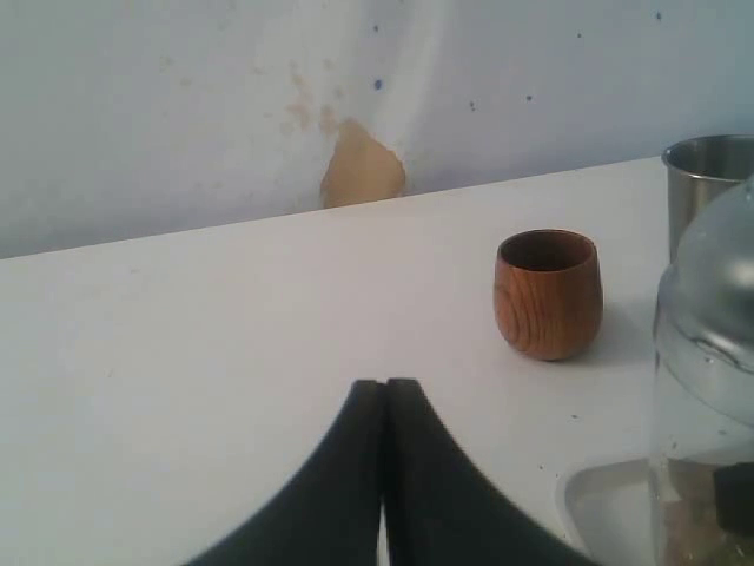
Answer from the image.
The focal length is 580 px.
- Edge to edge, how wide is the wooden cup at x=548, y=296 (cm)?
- Around 7.2 centimetres, I'd say.
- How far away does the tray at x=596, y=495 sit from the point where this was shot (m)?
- The depth is 0.311 metres.
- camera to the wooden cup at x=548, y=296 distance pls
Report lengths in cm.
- Approximately 37.8 centimetres.
